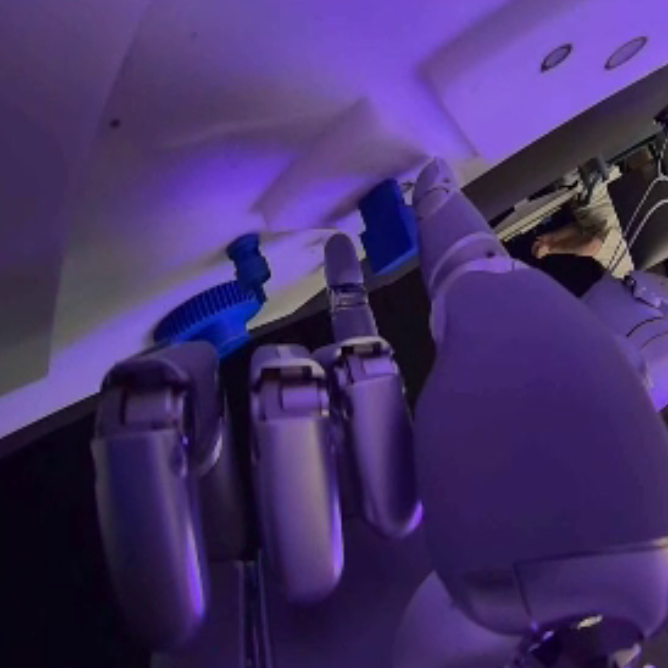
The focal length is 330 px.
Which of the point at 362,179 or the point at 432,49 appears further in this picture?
the point at 362,179

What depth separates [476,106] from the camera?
3.65 inches

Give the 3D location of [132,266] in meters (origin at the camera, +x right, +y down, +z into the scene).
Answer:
(-0.066, -0.016, 0.099)

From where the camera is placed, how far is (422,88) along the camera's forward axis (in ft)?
0.287

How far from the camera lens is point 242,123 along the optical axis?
71 mm

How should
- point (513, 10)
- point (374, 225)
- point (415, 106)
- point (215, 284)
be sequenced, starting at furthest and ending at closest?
point (215, 284) → point (374, 225) → point (415, 106) → point (513, 10)

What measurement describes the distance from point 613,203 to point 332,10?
147.7 centimetres

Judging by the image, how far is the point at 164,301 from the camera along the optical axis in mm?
138

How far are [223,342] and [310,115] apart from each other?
0.114 metres

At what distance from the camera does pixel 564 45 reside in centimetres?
6.9

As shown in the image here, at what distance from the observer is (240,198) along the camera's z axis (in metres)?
0.101

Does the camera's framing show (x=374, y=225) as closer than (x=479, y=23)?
No

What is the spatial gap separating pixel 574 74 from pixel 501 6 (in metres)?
0.059

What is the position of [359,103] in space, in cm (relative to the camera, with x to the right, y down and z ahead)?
(0.5, -5.1, 8.3)

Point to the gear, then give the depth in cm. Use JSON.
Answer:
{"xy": [220, 313], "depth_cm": 15.7}

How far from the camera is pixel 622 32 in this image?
0.215 feet

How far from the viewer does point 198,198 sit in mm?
89
